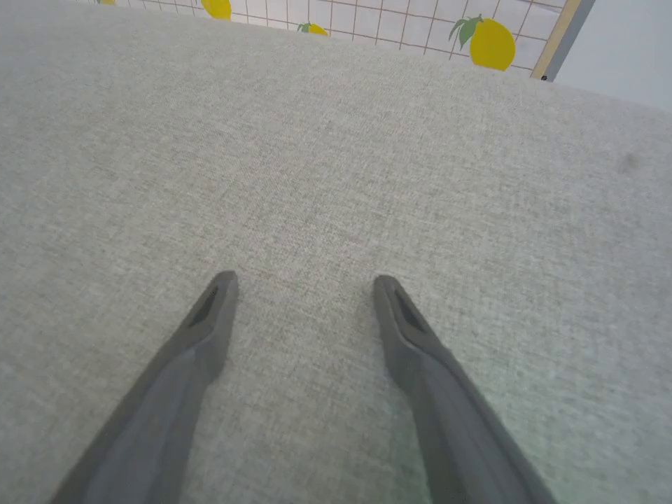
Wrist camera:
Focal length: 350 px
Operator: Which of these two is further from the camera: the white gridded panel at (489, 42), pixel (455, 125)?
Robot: white gridded panel at (489, 42)
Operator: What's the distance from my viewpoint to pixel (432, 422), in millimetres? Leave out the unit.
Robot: 69
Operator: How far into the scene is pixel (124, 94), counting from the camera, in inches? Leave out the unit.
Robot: 6.5
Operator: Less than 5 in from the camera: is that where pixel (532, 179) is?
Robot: No
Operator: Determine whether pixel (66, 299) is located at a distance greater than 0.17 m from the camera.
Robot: No
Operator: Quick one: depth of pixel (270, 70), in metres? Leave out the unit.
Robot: 0.192
